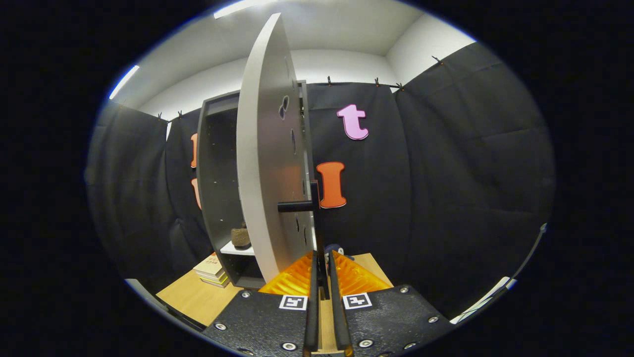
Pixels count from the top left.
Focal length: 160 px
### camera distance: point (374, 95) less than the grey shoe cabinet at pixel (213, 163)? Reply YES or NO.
NO.

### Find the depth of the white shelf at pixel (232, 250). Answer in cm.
44.8 centimeters.

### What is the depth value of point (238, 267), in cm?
53.7 centimeters.

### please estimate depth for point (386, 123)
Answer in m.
0.872 meters.

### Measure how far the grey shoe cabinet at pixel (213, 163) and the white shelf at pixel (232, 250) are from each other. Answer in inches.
13.8 inches.

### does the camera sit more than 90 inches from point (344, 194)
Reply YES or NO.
NO.

